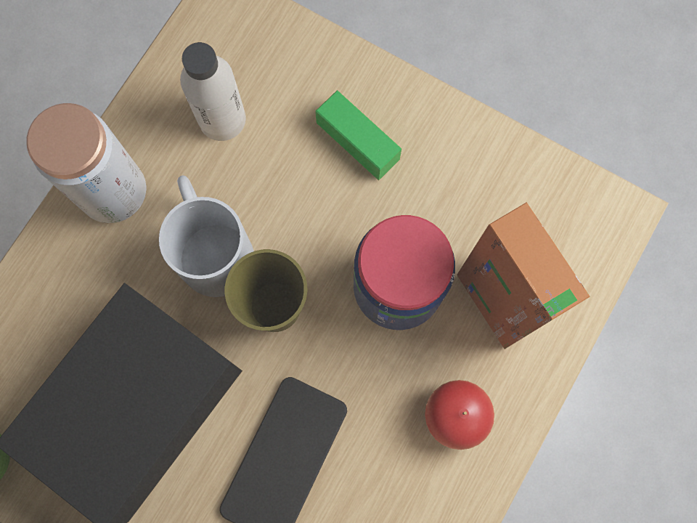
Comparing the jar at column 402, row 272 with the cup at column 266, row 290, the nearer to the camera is the jar.
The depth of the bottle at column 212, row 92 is 30 inches.
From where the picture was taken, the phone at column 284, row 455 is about 31 inches away.
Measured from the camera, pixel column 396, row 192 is 33 inches away.
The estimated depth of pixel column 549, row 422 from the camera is 32 inches.
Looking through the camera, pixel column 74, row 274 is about 33 inches away.
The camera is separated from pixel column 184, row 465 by 31 inches.
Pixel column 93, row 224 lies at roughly 33 inches from the camera.
